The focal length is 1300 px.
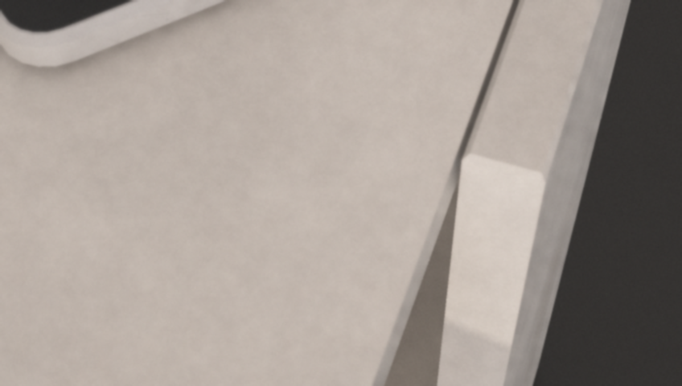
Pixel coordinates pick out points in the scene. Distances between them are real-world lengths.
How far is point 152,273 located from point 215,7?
0.179ft

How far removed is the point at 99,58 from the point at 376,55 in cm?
4.8

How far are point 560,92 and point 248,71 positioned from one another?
0.05m

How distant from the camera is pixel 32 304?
0.20 m

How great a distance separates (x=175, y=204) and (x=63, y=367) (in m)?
0.03

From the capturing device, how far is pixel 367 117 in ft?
0.71

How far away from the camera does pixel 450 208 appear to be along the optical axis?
45.7cm

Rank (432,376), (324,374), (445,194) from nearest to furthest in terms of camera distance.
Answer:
(324,374) → (445,194) → (432,376)

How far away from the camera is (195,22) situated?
0.23m

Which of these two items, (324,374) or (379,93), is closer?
(324,374)

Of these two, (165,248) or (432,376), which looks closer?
(165,248)

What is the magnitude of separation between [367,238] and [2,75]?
70mm

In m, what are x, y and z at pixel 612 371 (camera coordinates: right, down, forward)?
(0.139, 0.092, 0.666)

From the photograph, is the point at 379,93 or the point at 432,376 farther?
the point at 432,376

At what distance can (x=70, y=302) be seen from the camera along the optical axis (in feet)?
0.65

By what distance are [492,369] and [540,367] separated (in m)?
0.41

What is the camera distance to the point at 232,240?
20.3 centimetres

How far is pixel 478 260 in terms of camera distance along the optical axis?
236 mm

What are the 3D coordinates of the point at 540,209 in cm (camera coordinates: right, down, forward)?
(3.3, 0.3, 21.6)

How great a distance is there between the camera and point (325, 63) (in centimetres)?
22.2

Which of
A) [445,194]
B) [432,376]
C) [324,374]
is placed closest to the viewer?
[324,374]

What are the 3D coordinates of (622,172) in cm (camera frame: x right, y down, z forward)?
(15.9, -1.2, 73.4)

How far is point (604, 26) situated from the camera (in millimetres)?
271
